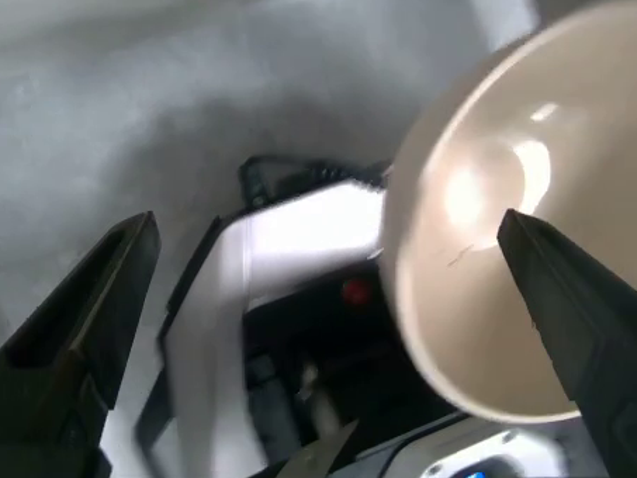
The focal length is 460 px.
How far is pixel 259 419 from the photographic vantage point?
518mm

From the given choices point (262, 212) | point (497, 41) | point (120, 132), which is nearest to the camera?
point (262, 212)

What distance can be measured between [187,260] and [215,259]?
0.754ft

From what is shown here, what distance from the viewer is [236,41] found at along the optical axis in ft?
2.033

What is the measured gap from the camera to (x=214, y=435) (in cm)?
51.8

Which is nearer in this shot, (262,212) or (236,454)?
(262,212)

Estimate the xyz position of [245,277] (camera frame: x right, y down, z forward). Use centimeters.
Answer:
(-7.6, 4.0, 46.6)

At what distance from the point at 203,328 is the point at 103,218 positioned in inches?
10.38

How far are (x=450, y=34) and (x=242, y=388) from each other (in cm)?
58.1

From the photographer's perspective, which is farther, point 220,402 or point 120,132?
point 120,132

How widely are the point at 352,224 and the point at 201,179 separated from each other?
0.902ft

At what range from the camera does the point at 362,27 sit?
0.658 m

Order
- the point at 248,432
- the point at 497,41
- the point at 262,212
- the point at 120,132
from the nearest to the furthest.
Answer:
the point at 262,212 → the point at 248,432 → the point at 120,132 → the point at 497,41

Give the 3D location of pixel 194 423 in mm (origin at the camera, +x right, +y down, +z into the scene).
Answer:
(-143, 212, 511)

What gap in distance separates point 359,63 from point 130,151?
0.348 meters

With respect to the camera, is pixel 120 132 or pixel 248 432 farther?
pixel 120 132

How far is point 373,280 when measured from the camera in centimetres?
50.1

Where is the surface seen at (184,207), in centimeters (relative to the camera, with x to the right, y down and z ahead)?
(-19.4, -4.5, 65.0)

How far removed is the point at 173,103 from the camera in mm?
615

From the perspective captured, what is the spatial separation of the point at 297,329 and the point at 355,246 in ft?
0.359

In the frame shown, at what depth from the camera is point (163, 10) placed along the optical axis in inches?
22.91

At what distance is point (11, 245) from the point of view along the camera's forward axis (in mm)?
602

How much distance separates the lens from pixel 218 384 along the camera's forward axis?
19.54 inches
